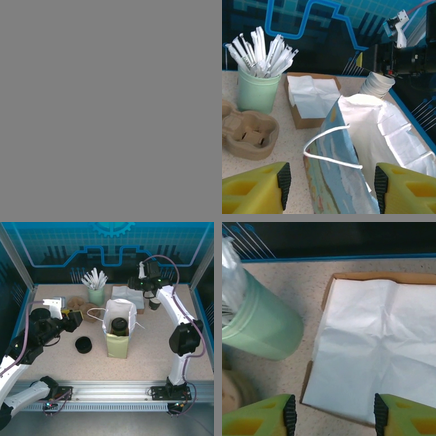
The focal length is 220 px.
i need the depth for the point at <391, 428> Roughly 7.0 centimeters.
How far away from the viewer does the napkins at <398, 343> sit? About 29.6 centimeters from the camera.
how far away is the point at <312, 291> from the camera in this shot The depth is 42.6 centimeters.
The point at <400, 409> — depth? That's 7.4 centimeters.
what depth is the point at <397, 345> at Roughly 29.5 centimeters from the viewpoint.
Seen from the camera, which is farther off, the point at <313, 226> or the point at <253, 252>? The point at <253, 252> is the more distant one.
